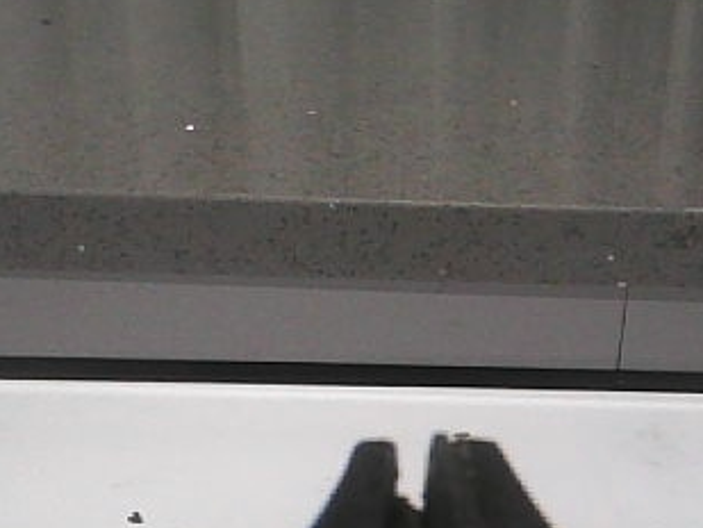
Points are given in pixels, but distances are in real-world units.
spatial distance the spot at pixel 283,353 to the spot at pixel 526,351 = 120 millimetres
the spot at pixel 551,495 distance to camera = 460 millimetres
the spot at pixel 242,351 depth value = 552 millimetres
